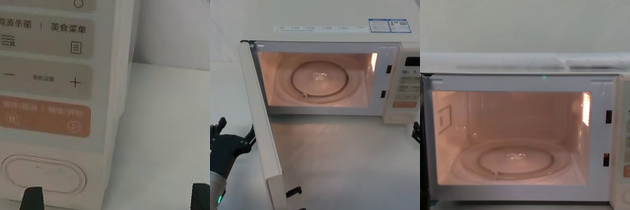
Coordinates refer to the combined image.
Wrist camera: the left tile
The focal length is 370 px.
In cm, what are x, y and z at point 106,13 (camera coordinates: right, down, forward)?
(0.1, -4.6, 18.5)

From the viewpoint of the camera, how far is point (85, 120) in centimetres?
22.0

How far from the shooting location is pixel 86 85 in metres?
0.208

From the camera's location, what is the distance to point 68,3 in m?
0.185

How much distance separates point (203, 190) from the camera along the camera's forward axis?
17.0 cm

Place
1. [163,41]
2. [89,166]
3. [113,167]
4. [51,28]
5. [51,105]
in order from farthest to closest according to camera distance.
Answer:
[163,41]
[113,167]
[89,166]
[51,105]
[51,28]

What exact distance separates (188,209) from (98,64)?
0.491 feet

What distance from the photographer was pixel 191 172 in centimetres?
32.4

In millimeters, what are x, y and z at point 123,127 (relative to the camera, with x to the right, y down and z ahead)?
(18, 22, 374)

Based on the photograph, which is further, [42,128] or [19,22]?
[42,128]

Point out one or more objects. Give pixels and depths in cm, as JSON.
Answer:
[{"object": "cream pill-shaped button", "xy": [45, 175], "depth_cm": 24.7}]

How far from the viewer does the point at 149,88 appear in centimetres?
44.5

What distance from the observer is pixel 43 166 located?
24.3 cm

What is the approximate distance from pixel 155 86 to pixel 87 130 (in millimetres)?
238

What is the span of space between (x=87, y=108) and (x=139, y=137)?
0.509 feet

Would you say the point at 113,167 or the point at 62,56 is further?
the point at 113,167

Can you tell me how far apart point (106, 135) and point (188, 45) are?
0.298 metres

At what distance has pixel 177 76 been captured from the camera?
18.70 inches
